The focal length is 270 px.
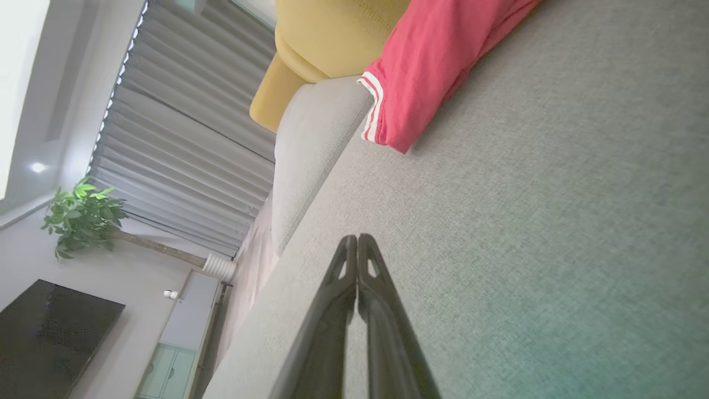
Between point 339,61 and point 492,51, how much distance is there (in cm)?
85.3

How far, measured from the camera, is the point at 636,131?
4.64 inches

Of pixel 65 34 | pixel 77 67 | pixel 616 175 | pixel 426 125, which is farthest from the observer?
pixel 77 67

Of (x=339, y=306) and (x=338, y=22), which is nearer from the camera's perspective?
(x=339, y=306)

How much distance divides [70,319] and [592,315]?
329.8 cm

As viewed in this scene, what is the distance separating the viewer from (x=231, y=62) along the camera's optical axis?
3194mm

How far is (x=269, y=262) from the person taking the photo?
219.6 cm

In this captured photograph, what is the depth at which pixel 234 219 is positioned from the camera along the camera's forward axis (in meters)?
3.990

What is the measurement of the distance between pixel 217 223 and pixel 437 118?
4245mm

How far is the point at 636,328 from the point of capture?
99 millimetres

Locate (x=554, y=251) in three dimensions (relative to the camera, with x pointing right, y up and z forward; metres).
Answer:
(0.095, -0.014, 0.128)

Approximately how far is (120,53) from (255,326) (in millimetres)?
3970

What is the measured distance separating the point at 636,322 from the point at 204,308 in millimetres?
3172

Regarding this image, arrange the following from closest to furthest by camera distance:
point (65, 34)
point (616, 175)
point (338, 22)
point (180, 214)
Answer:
point (616, 175) < point (338, 22) < point (65, 34) < point (180, 214)

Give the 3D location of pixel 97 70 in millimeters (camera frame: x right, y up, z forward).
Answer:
(-2832, 1670, 2858)

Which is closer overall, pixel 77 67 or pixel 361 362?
pixel 361 362

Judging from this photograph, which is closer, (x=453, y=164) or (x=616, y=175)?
(x=616, y=175)

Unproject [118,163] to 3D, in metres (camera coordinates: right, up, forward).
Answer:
(-2.924, 0.727, 3.301)

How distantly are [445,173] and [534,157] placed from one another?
0.195 ft

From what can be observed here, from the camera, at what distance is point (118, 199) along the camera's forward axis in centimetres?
302.1

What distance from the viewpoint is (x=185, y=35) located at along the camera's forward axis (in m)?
2.984

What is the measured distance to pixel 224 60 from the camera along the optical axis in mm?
3166

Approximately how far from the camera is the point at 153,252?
3341 mm
